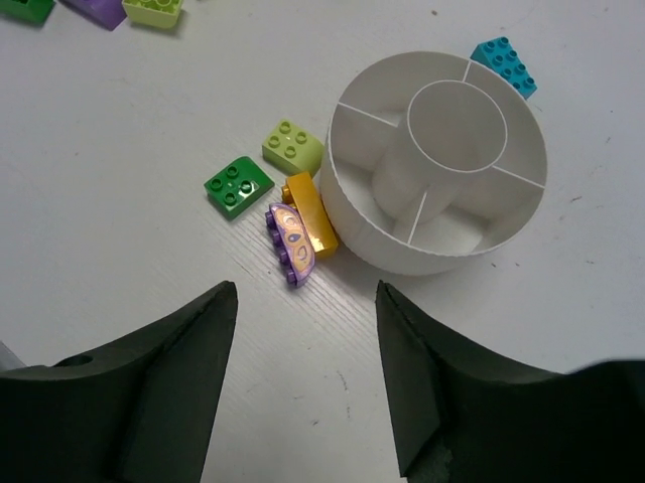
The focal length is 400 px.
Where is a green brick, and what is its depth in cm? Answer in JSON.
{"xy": [240, 183], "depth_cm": 31.0}
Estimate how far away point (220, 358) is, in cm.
12.5
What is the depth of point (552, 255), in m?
0.347
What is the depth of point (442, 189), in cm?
24.5
